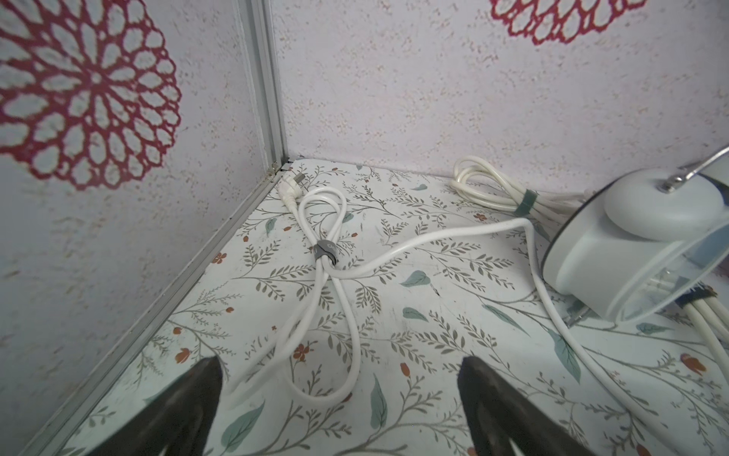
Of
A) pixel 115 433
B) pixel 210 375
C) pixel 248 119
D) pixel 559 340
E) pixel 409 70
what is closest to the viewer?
pixel 115 433

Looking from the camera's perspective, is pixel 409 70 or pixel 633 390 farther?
pixel 409 70

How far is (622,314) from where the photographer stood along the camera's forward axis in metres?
0.186

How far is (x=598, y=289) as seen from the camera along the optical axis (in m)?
0.185

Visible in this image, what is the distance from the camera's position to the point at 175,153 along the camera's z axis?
11.79 inches

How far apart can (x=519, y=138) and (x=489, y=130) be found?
0.141ft

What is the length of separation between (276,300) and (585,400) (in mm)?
249

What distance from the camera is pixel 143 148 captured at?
10.35 inches

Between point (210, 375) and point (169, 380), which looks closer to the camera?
point (210, 375)

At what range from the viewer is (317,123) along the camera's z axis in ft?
1.388

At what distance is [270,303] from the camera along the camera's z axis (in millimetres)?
239

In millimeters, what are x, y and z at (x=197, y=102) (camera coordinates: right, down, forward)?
(-185, -143, 316)

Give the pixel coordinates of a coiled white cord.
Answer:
[327, 256]

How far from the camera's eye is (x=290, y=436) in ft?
0.552

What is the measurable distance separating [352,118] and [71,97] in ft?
1.020

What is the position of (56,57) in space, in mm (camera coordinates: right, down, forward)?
(-218, -119, 190)

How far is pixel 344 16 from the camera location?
326 mm

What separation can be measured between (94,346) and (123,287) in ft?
0.176
